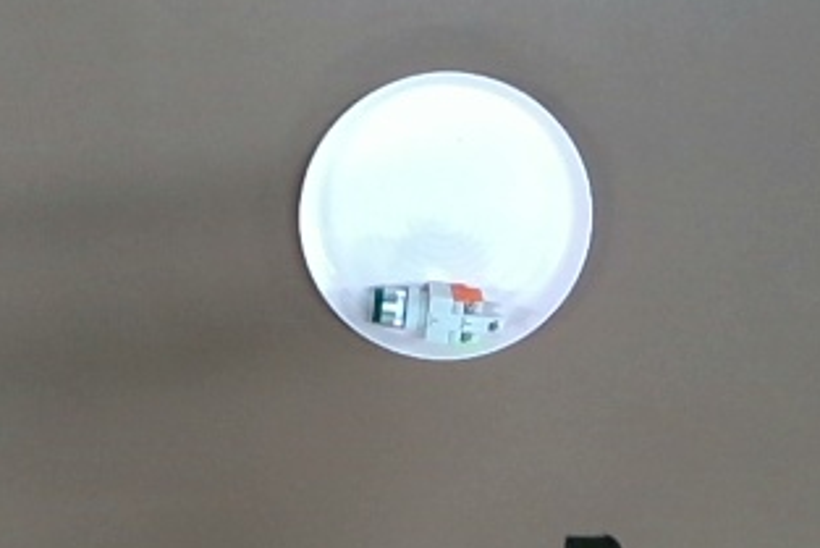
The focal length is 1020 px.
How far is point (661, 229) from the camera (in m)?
0.657
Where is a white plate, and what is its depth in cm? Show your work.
Location: (446, 179)
Edge pixels: (299, 216), (590, 216)
Size in pixels = 590 - 299 = 291 px
Actual size ≈ 18.5 cm
Distance = focal length × actual size / size in pixels = 1020 × 18.5 / 291 = 64.8 cm
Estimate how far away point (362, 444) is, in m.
0.685
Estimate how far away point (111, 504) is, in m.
0.697
